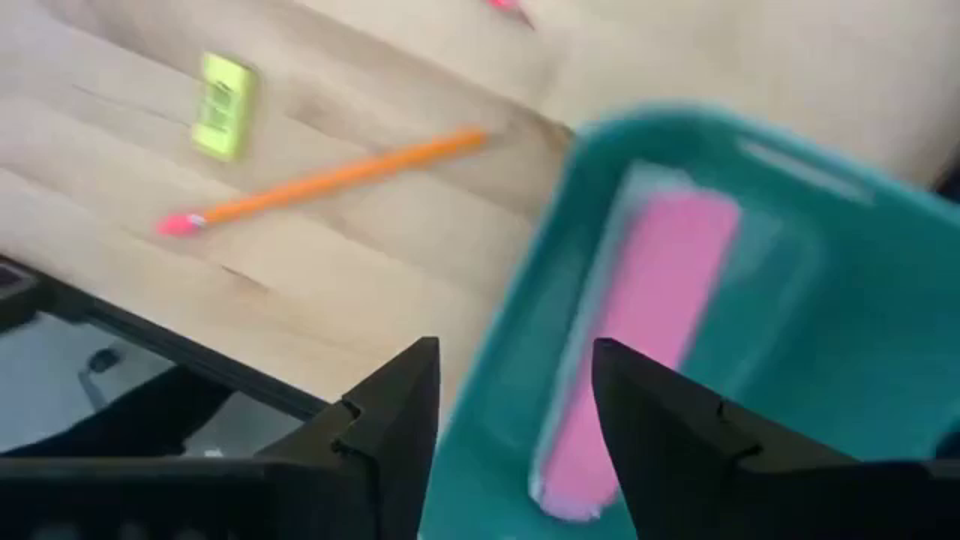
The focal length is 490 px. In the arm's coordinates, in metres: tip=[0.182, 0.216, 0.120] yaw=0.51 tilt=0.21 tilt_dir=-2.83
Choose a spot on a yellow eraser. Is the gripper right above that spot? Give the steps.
Yellow eraser: at (222, 105)
Spot straight below the gripper: (552, 235)
Gap right in the image ≈ -0.164 m
Gap up in the image ≈ 0.055 m
Image right, in the arm's axes = (cos(yaw), sin(yaw)) = (cos(0.51), sin(0.51)) = (0.873, 0.488)
Image up, in the arm's axes = (-sin(yaw), cos(yaw)) = (-0.488, 0.873)
Move = gap right × image right + gap up × image up = -0.164 × (0.873, 0.488) + 0.055 × (-0.488, 0.873) = (-0.170, -0.032) m
New position = tip + move = (0.182, 0.216) + (-0.170, -0.032) = (0.012, 0.184) m
Length of the move = √((-0.170)² + (-0.032)²) = 0.173 m
Lined up (within 0.02 m)? 0.173 ≥ 0.02, so no
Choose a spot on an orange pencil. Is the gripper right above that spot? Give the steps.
Orange pencil: at (323, 185)
Spot straight below the gripper: (552, 235)
Gap right in the image ≈ -0.117 m
Gap up in the image ≈ 0.017 m
Image right, in the arm's axes = (cos(yaw), sin(yaw)) = (cos(0.51), sin(0.51)) = (0.873, 0.488)
Image up, in the arm's axes = (-sin(yaw), cos(yaw)) = (-0.488, 0.873)
Move = gap right × image right + gap up × image up = -0.117 × (0.873, 0.488) + 0.017 × (-0.488, 0.873) = (-0.110, -0.042) m
New position = tip + move = (0.182, 0.216) + (-0.110, -0.042) = (0.072, 0.174) m
Length of the move = √((-0.110)² + (-0.042)²) = 0.118 m
Lined up (within 0.02 m)? 0.118 ≥ 0.02, so no
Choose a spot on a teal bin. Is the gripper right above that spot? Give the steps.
Teal bin: at (780, 302)
Spot straight below the gripper: (552, 235)
Gap right in the image ≈ 0.104 m
Gap up in the image ≈ -0.029 m
Image right, in the arm's axes = (cos(yaw), sin(yaw)) = (cos(0.51), sin(0.51)) = (0.873, 0.488)
Image up, in the arm's axes = (-sin(yaw), cos(yaw)) = (-0.488, 0.873)
Move = gap right × image right + gap up × image up = 0.104 × (0.873, 0.488) + (-0.029) × (-0.488, 0.873) = (0.105, 0.025) m
New position = tip + move = (0.182, 0.216) + (0.105, 0.025) = (0.287, 0.241) m
Length of the move = √(0.105² + 0.025²) = 0.108 m
Lined up (within 0.02 m)? 0.108 ≥ 0.02, so no
